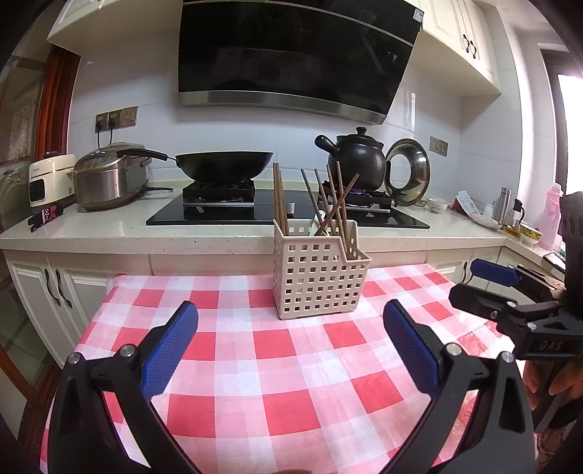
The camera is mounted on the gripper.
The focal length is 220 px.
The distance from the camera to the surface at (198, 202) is 59.7 centimeters.
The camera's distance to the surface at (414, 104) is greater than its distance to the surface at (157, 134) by 17.2 centimeters.
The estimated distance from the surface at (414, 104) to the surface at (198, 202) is 121.9 centimeters.
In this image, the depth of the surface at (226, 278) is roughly 45.8 centimeters.
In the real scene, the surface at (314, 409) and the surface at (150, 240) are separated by 40.6 centimeters, point to point.
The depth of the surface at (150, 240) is 38.7 centimeters.
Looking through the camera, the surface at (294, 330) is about 33.2 centimeters away.
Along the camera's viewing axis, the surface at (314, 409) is 20.2 centimeters out.
